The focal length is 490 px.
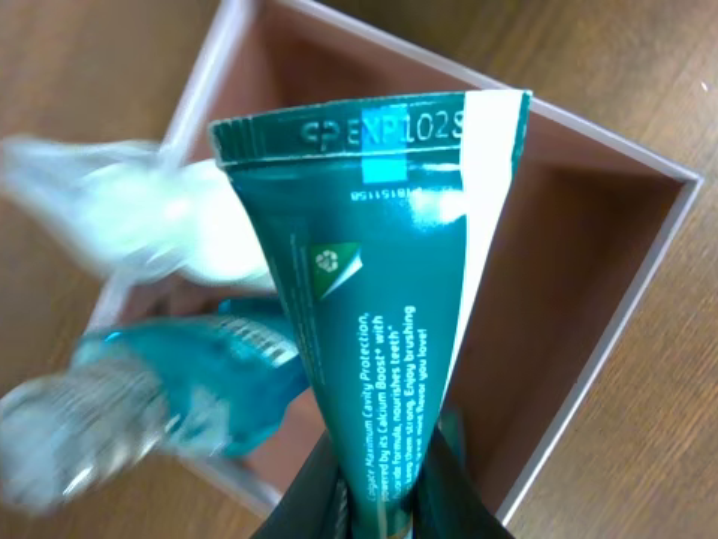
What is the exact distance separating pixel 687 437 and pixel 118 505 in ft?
1.158

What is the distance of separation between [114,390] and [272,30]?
0.170m

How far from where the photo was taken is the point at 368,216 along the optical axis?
0.176ft

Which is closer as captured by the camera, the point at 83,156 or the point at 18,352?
the point at 83,156

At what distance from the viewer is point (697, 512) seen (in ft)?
0.788

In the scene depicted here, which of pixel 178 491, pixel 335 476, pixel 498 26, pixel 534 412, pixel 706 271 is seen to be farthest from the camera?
pixel 178 491

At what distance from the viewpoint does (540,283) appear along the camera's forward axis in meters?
0.254

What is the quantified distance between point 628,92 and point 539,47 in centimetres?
5.2

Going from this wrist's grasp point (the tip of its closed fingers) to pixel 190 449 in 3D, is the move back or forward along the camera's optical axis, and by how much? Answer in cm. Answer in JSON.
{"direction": "forward", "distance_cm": 6.5}

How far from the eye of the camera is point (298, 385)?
8.03 inches

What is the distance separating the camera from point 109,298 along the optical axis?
225 mm

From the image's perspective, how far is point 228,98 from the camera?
0.224 metres

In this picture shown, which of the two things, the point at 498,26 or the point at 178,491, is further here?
the point at 178,491

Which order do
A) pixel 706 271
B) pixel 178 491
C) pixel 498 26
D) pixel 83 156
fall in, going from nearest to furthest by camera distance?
pixel 83 156, pixel 706 271, pixel 498 26, pixel 178 491

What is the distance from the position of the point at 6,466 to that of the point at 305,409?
17.8 centimetres

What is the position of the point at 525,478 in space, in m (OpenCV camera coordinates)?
(0.061, 0.076, 0.172)

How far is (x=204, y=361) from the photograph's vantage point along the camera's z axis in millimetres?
167

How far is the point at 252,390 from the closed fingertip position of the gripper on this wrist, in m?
0.086

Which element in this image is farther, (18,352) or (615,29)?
(18,352)

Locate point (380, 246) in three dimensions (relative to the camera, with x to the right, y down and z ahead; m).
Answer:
(0.003, -0.003, 0.055)

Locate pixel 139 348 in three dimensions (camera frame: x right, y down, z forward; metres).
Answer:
(-0.074, 0.027, 0.168)

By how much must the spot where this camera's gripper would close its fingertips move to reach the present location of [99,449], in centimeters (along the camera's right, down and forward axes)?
(-7.2, 1.3, 3.4)

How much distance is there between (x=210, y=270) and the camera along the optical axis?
165mm

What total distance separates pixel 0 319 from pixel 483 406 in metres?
0.337

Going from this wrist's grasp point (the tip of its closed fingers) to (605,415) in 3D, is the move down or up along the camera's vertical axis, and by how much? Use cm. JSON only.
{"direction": "down", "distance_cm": 4.4}

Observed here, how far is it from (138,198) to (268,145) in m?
0.085

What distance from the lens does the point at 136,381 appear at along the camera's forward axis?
0.481ft
